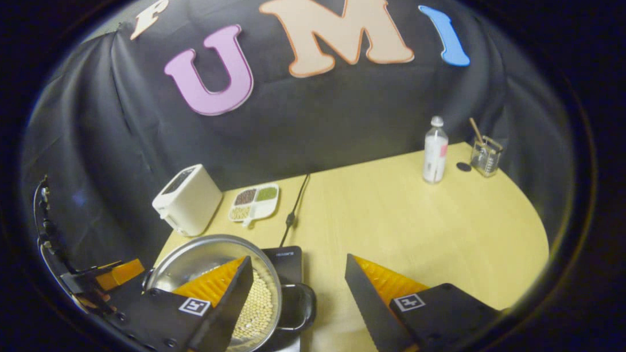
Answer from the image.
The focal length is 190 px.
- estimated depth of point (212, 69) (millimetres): 380
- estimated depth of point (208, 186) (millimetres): 564
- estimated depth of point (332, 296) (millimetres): 261
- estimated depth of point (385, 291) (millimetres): 81
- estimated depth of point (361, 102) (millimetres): 466
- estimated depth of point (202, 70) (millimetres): 378
